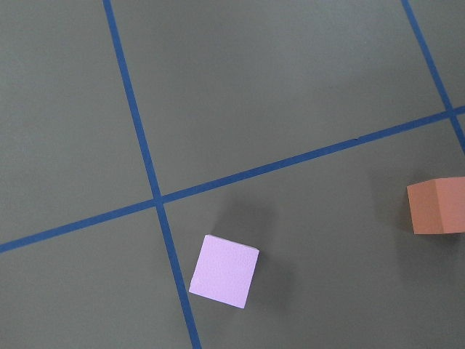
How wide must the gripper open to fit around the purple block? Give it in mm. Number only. 58
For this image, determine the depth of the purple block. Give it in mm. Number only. 353
